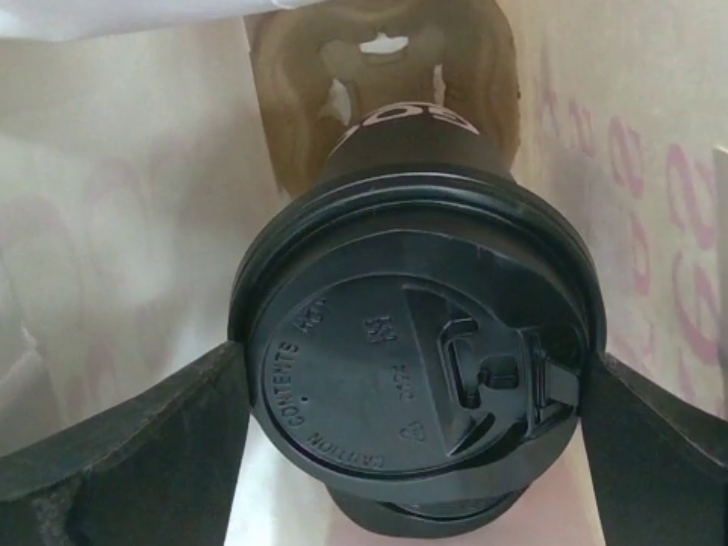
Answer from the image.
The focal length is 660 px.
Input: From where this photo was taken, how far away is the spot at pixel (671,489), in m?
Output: It's about 0.089m away.
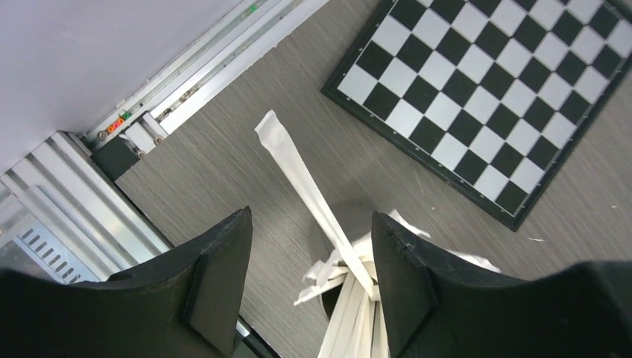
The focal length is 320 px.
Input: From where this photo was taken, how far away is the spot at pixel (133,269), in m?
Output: It's about 0.082m away.
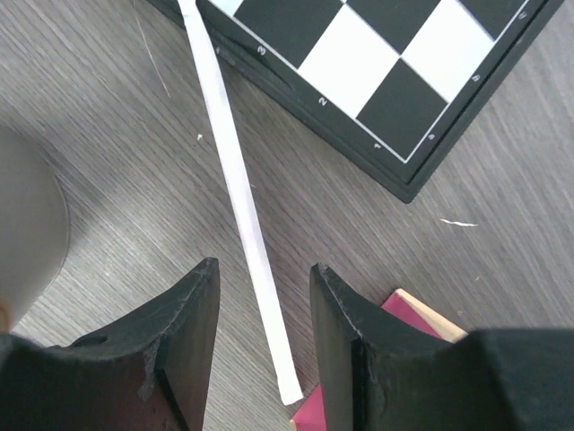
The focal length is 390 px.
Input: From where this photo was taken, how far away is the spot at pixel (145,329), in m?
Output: It's about 0.079m away.
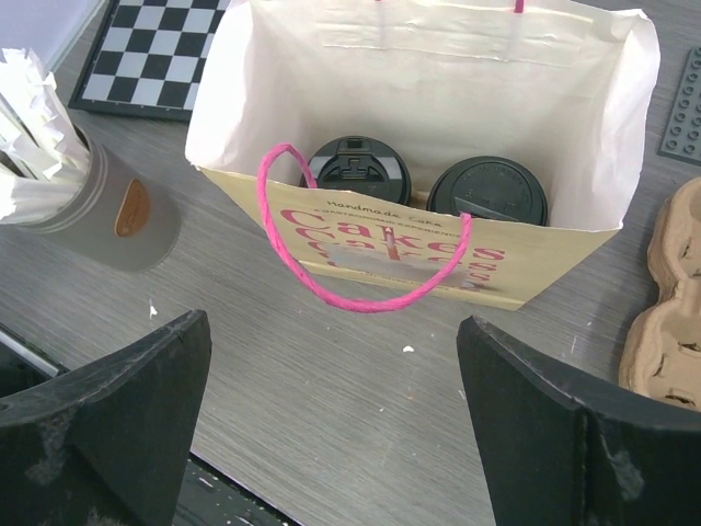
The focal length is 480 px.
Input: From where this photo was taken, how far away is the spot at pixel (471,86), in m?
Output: It's about 0.312m away.
